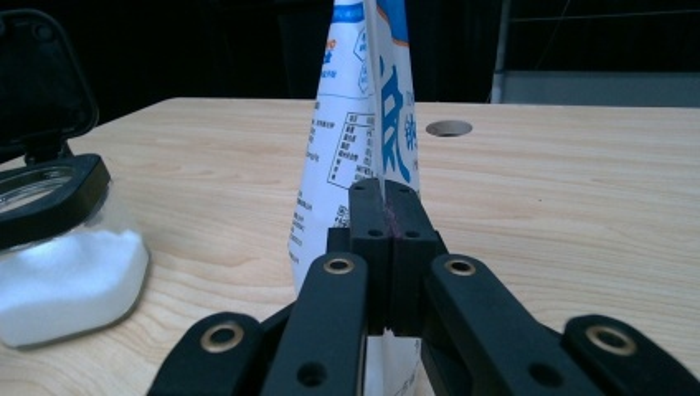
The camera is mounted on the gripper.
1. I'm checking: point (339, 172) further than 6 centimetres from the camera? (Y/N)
Y.
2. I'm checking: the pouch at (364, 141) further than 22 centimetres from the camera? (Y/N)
N.
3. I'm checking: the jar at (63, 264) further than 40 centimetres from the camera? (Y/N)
N.
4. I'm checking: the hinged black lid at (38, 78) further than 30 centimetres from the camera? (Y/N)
N.
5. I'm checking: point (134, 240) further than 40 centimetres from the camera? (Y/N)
N.
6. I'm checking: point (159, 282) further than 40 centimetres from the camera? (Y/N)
N.
